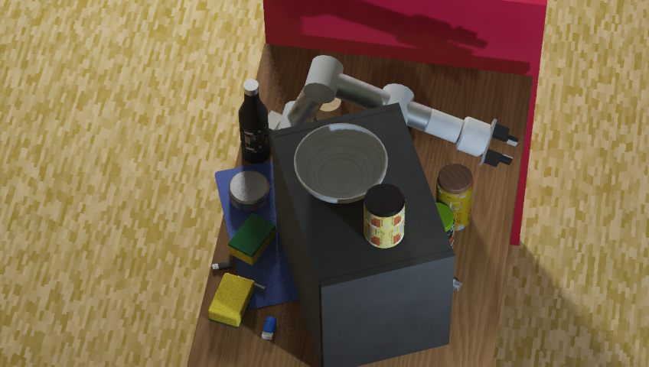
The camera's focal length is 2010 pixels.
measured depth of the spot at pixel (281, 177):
3.8 meters
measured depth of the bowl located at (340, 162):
3.8 meters
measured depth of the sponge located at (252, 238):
4.0 meters
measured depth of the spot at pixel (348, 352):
3.9 meters
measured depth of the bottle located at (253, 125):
4.1 meters
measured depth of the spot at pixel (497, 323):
4.0 meters
